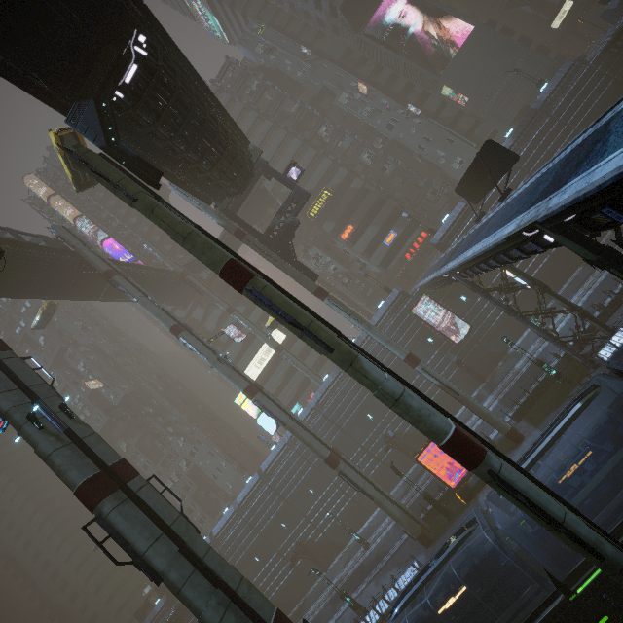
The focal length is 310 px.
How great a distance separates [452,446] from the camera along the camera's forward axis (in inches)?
363

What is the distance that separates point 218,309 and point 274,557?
121 ft

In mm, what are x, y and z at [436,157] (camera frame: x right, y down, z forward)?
(19175, -23651, 47750)

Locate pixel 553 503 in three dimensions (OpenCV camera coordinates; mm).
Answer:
(6850, 5444, 8820)

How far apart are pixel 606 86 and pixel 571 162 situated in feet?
123

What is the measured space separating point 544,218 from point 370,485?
79.6 feet

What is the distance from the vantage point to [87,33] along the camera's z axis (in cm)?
1194

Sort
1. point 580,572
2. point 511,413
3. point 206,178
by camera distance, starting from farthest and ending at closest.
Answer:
point 511,413 → point 206,178 → point 580,572

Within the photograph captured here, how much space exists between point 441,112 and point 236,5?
43.2 m

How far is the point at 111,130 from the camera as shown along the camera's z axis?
12617 millimetres

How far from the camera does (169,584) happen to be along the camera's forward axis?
1131cm

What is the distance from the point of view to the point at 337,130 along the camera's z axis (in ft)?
167

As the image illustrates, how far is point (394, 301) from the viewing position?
1476 inches

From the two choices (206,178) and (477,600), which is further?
(206,178)

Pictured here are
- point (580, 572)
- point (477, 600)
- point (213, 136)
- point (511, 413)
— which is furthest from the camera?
point (511, 413)

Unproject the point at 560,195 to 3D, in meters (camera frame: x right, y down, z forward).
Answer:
(6.65, -3.11, 8.33)

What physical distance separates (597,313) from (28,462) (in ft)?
350

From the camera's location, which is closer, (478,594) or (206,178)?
(478,594)

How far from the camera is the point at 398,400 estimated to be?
31.4 feet

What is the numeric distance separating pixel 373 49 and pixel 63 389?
82.4 metres

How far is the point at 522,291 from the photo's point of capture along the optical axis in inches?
1342

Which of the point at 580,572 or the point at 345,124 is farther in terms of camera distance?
the point at 345,124

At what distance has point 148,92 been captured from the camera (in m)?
13.8
